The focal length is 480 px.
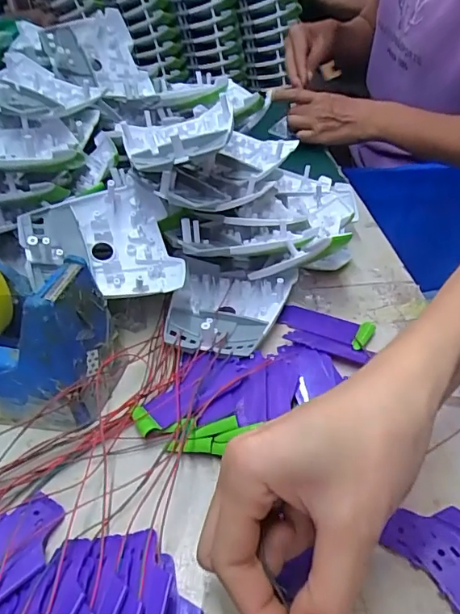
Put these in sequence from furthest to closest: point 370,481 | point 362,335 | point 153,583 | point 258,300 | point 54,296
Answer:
point 258,300 > point 362,335 > point 54,296 > point 153,583 > point 370,481

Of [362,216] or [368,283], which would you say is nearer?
[368,283]

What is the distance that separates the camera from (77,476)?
278mm

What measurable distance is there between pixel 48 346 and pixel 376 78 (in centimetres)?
70.8

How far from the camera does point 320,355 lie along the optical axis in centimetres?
34.4

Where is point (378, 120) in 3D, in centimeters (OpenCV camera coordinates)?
(19.0, -23.9, 61.9)

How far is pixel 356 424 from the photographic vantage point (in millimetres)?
195

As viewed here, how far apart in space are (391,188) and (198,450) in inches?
23.09

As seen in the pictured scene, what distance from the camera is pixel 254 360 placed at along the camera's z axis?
33.8 centimetres

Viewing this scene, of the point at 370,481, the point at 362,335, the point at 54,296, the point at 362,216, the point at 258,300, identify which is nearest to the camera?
the point at 370,481

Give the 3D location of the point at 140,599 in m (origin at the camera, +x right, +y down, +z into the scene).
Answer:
(-0.039, 0.127, 0.209)

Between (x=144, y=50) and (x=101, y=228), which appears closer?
(x=101, y=228)

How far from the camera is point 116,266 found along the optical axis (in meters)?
0.364

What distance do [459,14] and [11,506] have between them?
0.737 metres

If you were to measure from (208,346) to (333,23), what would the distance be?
0.624 metres

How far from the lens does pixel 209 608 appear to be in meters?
0.225

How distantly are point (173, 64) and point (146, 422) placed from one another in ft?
2.530

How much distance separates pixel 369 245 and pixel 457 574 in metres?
0.307

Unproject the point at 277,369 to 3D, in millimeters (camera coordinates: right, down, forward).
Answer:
(32, 43, 329)

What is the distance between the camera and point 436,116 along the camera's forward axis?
0.588 m

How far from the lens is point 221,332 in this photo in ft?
1.196

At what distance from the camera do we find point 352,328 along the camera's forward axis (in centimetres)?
37.4

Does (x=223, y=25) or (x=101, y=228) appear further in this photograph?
(x=223, y=25)
